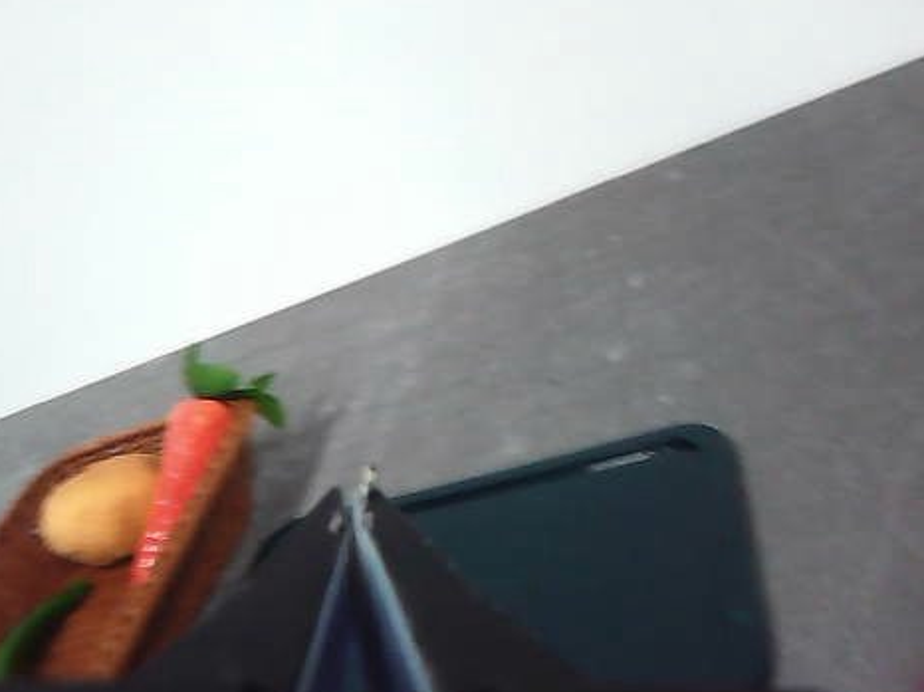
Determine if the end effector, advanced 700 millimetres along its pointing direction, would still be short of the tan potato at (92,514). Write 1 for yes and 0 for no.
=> 0
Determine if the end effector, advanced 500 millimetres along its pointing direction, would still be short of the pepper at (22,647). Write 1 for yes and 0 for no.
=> 0
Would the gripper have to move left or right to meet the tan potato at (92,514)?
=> left
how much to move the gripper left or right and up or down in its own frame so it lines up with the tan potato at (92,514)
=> left by 158 millimetres; down by 226 millimetres
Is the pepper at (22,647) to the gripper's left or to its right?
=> left
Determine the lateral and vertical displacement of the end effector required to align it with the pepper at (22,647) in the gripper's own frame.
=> left by 179 millimetres; down by 262 millimetres
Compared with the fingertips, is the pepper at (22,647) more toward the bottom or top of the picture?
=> bottom
